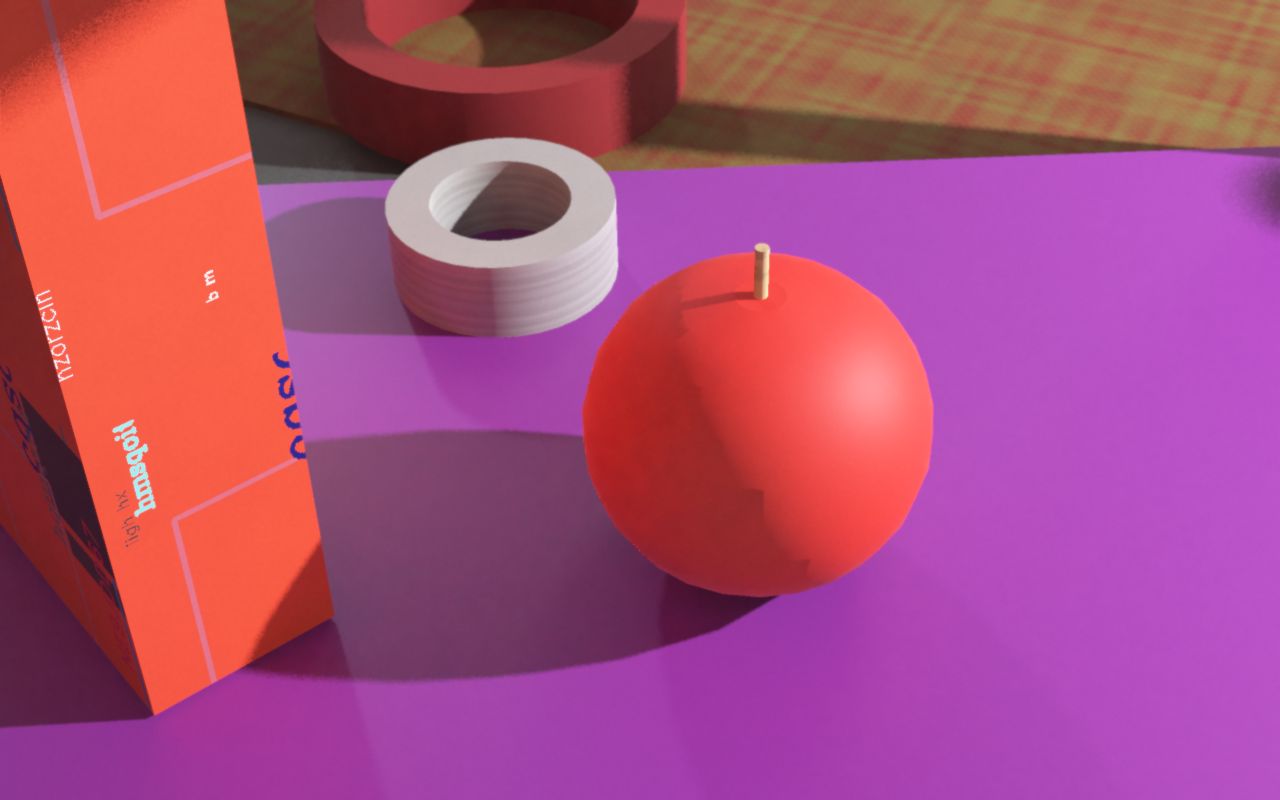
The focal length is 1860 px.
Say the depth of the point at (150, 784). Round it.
32 cm
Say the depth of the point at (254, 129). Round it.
51 cm
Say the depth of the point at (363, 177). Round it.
49 cm
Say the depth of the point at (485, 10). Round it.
55 cm
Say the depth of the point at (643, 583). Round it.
35 cm
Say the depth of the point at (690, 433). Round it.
31 cm
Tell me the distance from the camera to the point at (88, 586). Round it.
33 cm
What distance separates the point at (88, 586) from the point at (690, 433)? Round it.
11 cm
